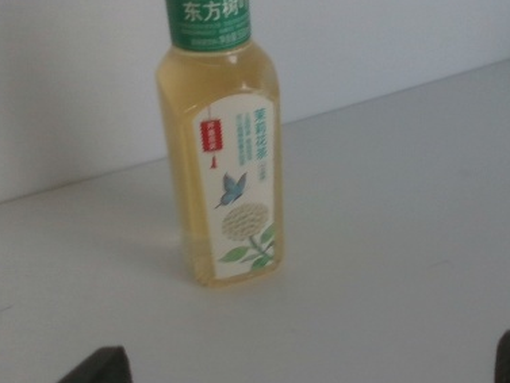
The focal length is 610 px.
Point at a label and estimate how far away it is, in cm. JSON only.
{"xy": [210, 23], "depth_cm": 29.2}
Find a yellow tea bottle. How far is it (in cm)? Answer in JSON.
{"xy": [217, 71], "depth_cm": 30.2}
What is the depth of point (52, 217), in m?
0.439
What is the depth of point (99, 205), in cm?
45.0
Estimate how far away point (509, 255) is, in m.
0.400
